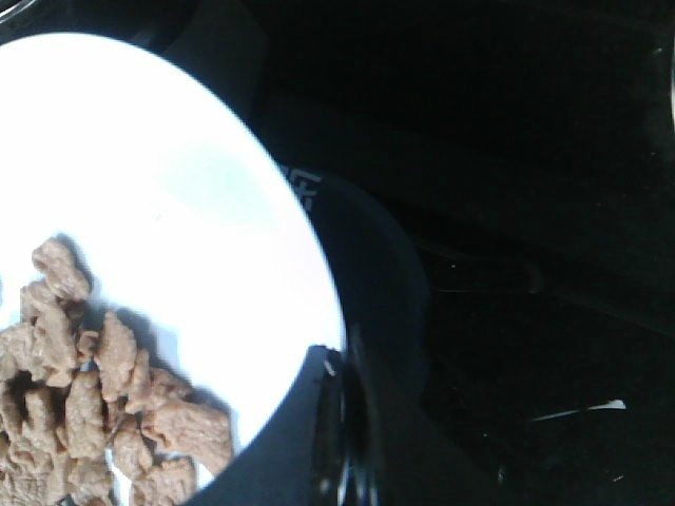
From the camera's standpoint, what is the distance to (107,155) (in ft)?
0.51

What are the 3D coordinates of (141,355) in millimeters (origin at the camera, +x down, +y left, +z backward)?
(35, 58, -158)

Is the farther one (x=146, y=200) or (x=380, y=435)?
(x=146, y=200)

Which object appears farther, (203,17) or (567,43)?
(203,17)

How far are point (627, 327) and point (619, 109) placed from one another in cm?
7.5

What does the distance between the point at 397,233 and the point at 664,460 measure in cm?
11.5

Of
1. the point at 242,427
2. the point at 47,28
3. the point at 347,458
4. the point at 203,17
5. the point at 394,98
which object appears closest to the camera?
the point at 347,458

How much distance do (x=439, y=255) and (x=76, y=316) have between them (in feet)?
0.42

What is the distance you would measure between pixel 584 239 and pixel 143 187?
5.78 inches

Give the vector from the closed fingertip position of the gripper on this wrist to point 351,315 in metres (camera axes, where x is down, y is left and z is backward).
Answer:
(-0.005, -0.003, -0.071)

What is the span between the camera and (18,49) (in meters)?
0.14

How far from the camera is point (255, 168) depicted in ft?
0.41

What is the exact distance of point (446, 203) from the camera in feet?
0.64

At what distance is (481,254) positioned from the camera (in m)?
0.19

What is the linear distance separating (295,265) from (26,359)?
10.6cm

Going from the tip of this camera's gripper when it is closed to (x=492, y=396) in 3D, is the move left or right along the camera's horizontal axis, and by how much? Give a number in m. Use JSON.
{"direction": "right", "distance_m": 0.053}

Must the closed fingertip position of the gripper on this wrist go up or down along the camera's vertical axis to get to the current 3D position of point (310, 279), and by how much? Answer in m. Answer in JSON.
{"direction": "up", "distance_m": 0.023}

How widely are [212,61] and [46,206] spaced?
0.307 ft

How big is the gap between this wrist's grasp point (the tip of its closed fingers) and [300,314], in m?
0.02

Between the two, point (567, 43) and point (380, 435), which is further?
point (567, 43)

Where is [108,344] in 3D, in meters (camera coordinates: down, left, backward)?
(0.031, 0.068, -0.158)

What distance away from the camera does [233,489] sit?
6.5 centimetres

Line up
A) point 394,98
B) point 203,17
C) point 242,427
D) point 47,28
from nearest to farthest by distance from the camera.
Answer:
point 242,427
point 394,98
point 203,17
point 47,28

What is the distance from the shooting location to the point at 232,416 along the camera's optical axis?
0.15 m

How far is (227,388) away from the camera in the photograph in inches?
5.86

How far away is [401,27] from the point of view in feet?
0.67

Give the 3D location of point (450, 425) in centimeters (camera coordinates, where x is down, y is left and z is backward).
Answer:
(6.7, -4.2, -19.0)
